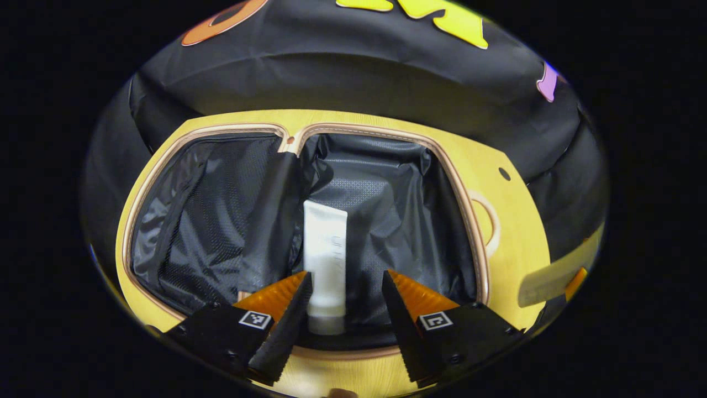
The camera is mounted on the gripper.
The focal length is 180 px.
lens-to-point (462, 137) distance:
39.9 centimetres.
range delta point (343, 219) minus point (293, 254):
3.5 centimetres.
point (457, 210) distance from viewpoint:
18.2 centimetres.
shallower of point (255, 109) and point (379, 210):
Point (379, 210).
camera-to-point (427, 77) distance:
24.1 centimetres.
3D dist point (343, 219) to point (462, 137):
44.4 centimetres.
